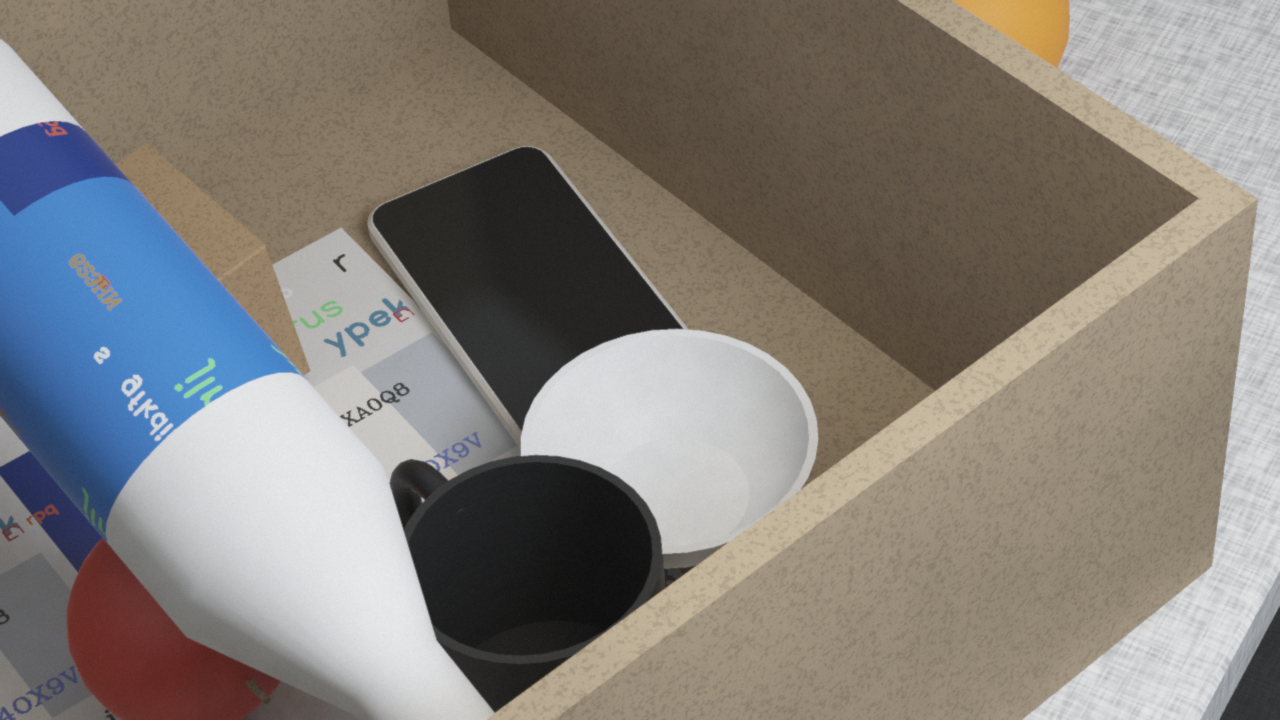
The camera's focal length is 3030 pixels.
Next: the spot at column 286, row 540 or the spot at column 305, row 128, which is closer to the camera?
The spot at column 286, row 540
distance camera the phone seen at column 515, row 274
Roughly 109.7 cm
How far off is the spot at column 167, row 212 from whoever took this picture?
Roughly 104.0 cm
